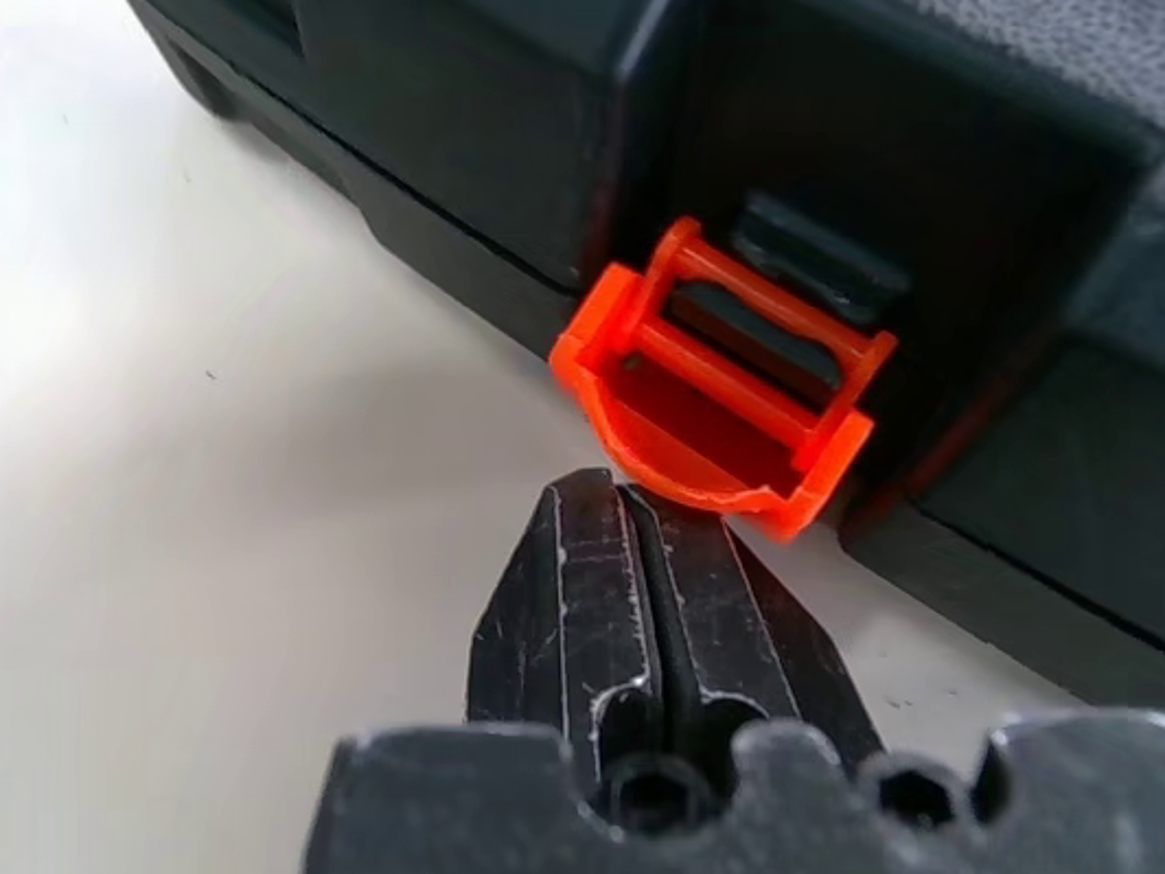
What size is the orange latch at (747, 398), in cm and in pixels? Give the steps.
Actual size ≈ 2.8 cm
Edge pixels: (584, 303), (853, 460)
Apparent size = √((853 − 584)² + (460 − 303)²) = 311 px
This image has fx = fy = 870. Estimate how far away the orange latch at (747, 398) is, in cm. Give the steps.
Distance from the camera = focal length × actual size ÷ apparent size = 870 × 2.8 ÷ 311 = 7.8 cm
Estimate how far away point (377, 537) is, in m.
0.113
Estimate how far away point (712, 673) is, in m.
0.064
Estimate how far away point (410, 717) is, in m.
0.104
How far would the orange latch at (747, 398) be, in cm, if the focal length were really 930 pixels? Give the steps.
Distance from the camera = focal length × actual size ÷ apparent size = 930 × 2.8 ÷ 311 = 8.4 cm
